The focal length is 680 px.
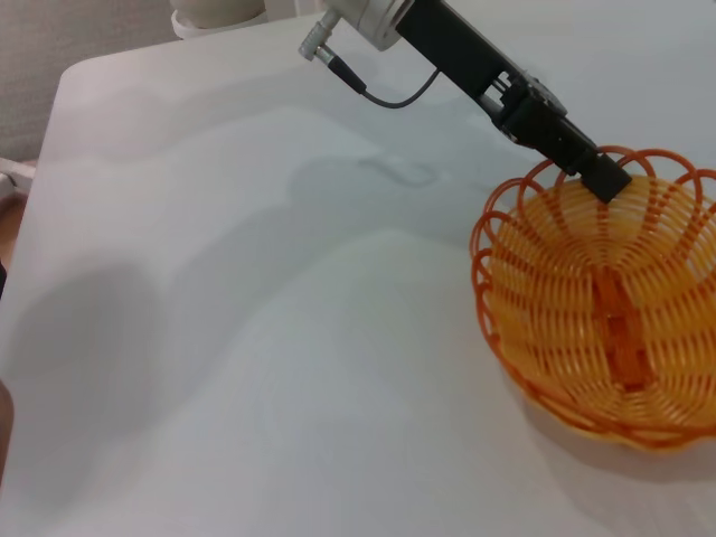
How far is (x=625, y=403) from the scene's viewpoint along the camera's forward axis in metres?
0.341

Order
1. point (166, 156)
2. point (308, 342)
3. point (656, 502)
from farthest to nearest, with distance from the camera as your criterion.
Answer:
point (166, 156)
point (308, 342)
point (656, 502)

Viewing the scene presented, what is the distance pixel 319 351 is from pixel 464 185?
173mm

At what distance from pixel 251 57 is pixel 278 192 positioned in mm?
231

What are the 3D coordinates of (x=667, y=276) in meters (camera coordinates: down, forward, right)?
(0.004, 0.389, 0.172)

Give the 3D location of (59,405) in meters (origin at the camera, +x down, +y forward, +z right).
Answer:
(0.076, 0.384, -0.171)

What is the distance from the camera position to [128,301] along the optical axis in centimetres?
43.6

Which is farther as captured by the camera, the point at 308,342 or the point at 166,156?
the point at 166,156

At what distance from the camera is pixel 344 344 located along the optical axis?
15.28 inches

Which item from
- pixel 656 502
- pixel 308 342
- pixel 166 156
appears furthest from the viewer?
pixel 166 156

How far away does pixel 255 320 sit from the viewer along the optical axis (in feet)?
1.343

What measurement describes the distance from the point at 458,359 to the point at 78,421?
0.210 metres

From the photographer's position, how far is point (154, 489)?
1.107ft

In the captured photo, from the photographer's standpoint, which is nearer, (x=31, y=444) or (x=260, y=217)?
(x=31, y=444)

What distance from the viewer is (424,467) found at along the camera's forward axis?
326 millimetres

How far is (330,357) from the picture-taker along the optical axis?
382 mm

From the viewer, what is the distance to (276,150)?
0.542 metres

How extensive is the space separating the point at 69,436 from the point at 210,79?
1.270 ft

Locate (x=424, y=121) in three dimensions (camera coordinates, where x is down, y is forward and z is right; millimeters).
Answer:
(-120, 548, 48)

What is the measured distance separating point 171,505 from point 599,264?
10.63 inches

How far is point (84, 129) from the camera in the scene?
607 millimetres

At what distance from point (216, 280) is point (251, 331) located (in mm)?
55

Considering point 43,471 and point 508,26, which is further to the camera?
point 508,26
